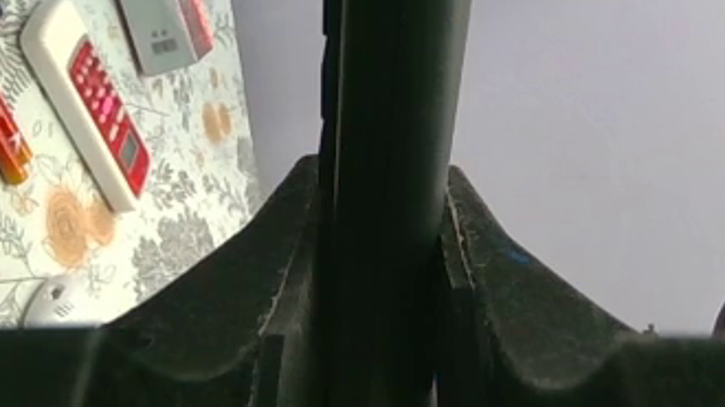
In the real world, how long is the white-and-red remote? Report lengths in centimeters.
13.2 centimeters
